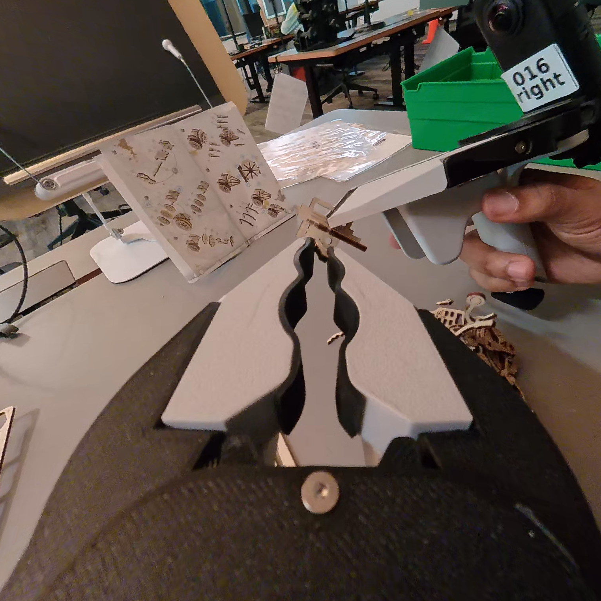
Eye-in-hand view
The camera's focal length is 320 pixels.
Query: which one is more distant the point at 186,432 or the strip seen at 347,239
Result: strip seen at 347,239
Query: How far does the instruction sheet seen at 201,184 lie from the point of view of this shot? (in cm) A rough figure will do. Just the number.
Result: 38
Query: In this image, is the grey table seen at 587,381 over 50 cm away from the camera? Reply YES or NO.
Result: NO
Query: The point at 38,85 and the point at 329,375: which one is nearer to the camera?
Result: point at 329,375
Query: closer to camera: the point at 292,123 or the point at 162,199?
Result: point at 162,199
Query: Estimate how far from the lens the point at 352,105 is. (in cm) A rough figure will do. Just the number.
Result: 331
